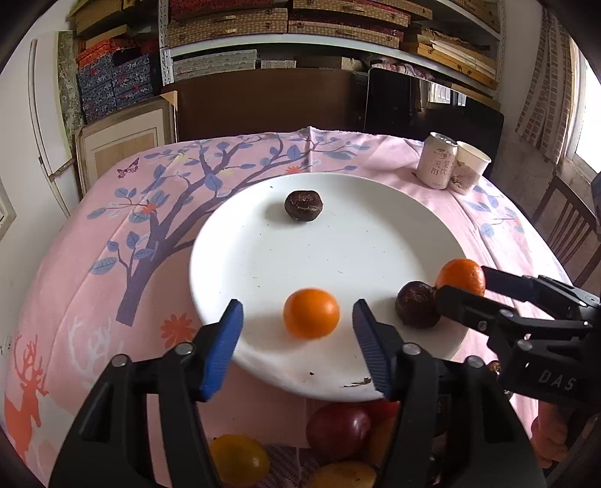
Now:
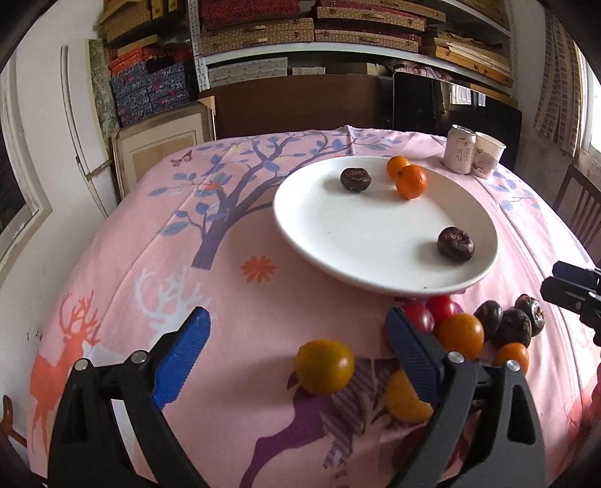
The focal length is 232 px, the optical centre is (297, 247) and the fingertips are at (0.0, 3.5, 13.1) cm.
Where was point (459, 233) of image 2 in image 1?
[424, 292]
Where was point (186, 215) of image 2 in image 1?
[117, 248]
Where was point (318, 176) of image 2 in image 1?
[259, 201]
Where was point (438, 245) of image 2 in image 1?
[396, 306]
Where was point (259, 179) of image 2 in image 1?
[196, 201]
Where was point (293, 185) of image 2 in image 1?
[223, 218]
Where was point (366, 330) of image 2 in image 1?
[294, 414]
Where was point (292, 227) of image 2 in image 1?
[209, 281]
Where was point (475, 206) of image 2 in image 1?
[450, 244]
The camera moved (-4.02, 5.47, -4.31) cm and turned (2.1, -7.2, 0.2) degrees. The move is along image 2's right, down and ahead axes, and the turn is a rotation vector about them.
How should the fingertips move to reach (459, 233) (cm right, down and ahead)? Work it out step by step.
Same point in image 1: (424, 292)
Lens distortion: too large to triangulate
Estimated depth ≈ 19.1 cm
Right of the camera ≈ 16.3 cm
Down from the camera ≈ -1.4 cm
Offset = (right, down, depth) − fingertips = (16.3, -1.4, 19.1) − (0.0, 3.5, 13.1) = (16.3, -4.9, 6.0) cm
If I closed now, would that point be between the fingertips? no
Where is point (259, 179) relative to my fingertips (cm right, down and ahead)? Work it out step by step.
Same point in image 1: (196, 201)
Lens distortion: small
Without the rotation = (196, 201) rotated by (-2.1, 7.2, -0.2) degrees = (229, 212)
Parallax in y = 212 − 179 = 33 px
Pixels from centre = 212 − 247 = -35 px
Depth = (focal length × move down − pixels from centre × move ahead) ÷ parallax = (232 × 5.47 − (-35) × (-4.31)) ÷ 33 = (1269.04 − 150.85) ÷ 33 = 1118.19 ÷ 33 = 33.9 cm
Right of the camera ≈ -5.7 cm
Down from the camera ≈ -10.4 cm
Offset = (right, down, depth) − fingertips = (-5.7, -10.4, 33.9) − (0.0, 3.5, 13.1) = (-5.7, -13.9, 20.8) cm
If I closed now, would that point be between the fingertips? no
